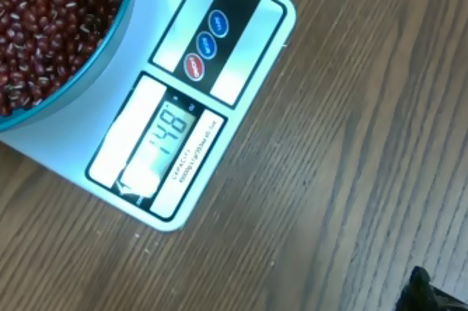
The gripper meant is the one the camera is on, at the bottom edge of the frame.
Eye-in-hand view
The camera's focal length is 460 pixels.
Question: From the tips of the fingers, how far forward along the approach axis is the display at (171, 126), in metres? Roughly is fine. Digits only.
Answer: 0.16

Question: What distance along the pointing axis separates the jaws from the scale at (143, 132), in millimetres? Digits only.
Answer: 160

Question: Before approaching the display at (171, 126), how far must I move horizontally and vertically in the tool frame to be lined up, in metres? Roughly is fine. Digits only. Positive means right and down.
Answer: [-0.01, 0.03]

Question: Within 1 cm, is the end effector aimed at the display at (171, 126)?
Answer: no

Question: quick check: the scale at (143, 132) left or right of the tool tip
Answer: left

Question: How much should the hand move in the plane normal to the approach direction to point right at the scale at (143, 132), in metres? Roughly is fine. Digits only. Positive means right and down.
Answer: [-0.02, 0.03]

